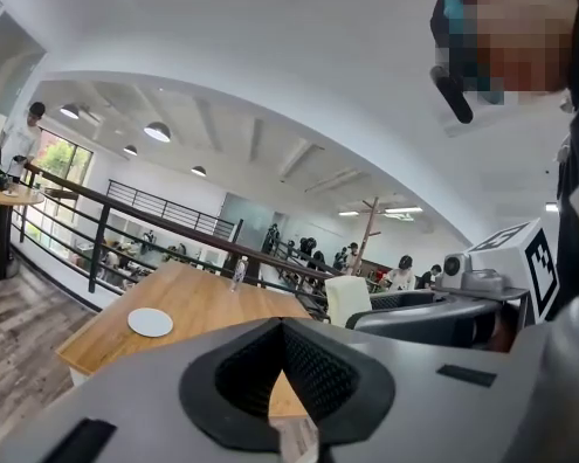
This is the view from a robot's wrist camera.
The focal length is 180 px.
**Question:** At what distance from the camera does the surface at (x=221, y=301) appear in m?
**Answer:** 0.86 m

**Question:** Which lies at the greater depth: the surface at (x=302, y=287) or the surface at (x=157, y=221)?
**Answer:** the surface at (x=302, y=287)

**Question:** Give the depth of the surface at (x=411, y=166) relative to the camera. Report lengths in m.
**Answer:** 1.75 m

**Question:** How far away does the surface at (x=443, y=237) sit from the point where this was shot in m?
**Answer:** 3.93 m

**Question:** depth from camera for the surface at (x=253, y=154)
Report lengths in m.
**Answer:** 5.99 m

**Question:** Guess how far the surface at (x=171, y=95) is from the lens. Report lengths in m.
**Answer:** 3.22 m

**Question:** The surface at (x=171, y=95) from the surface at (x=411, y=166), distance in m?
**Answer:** 5.29 m

